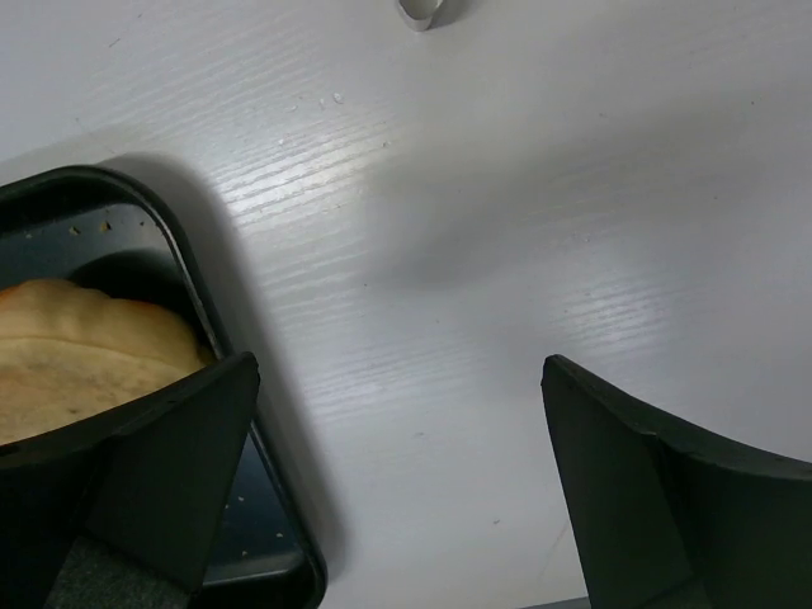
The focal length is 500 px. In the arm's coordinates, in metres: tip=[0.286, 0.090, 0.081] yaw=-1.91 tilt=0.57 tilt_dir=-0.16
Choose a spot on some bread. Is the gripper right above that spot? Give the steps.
Bread: at (83, 352)
Spot straight below the gripper: (423, 297)
Gap right in the picture ~ -0.120 m
Gap up in the picture ~ -0.009 m
Picture right, in the arm's axes = (cos(yaw), sin(yaw)) = (cos(-1.91), sin(-1.91)) = (-0.333, -0.943)
Picture up, in the arm's axes = (-sin(yaw), cos(yaw)) = (0.943, -0.333)
Move = gap right * picture right + gap up * picture up = -0.120 * (-0.333, -0.943) + (-0.009) * (0.943, -0.333) = (0.031, 0.116) m
Goal = tip + move = (0.286, 0.090) + (0.031, 0.116) = (0.317, 0.206) m
Length of the move = sqrt(0.031**2 + 0.116**2) = 0.120 m
Lined up (within 0.02 m)? 0.120 >= 0.02, so no
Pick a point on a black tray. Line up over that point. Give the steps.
Black tray: at (85, 225)
Spot straight below the gripper: (423, 297)
Gap right in the picture ~ -0.147 m
Gap up in the picture ~ 0.030 m
Picture right, in the arm's axes = (cos(yaw), sin(yaw)) = (cos(-1.91), sin(-1.91)) = (-0.333, -0.943)
Picture up, in the arm's axes = (-sin(yaw), cos(yaw)) = (0.943, -0.333)
Move = gap right * picture right + gap up * picture up = -0.147 * (-0.333, -0.943) + 0.030 * (0.943, -0.333) = (0.077, 0.129) m
Goal = tip + move = (0.286, 0.090) + (0.077, 0.129) = (0.363, 0.219) m
Length of the move = sqrt(0.077**2 + 0.129**2) = 0.150 m
Lined up before the move (within 0.02 m)? 0.150 >= 0.02, so no
